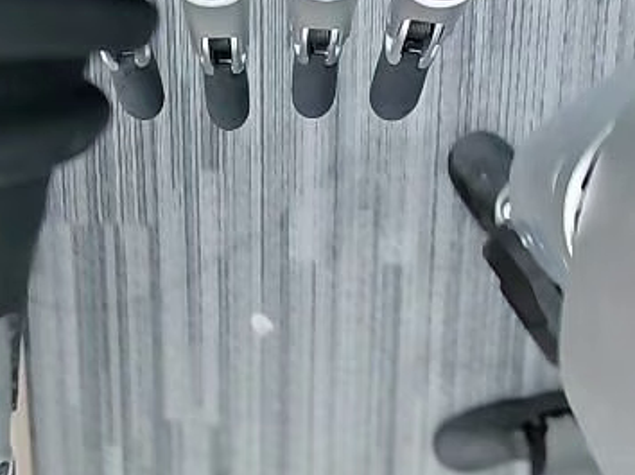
Input: Find the depth of the spot at pixel (174, 56). Give it in centimeters. Just the number.
Output: 65
Input: How far from the spot at pixel (365, 228) is the spot at pixel (164, 436) (centimeters)? Just the number.
Output: 38
Input: Can you estimate how far the spot at pixel (8, 259) is from the spot at pixel (97, 345) (centimeters)? Just the number.
Output: 72
Input: Depth check: which is nearer the camera, the spot at pixel (8, 259) or the spot at pixel (122, 217)?
Output: spot at pixel (8, 259)
Input: From where this photo was taken, how far away is the spot at pixel (164, 436) (centimeters)? Just the number.
Output: 72
Input: I want to know how far the spot at pixel (365, 228) is from the camera. Give it in centimeters. Just the number.
Output: 65
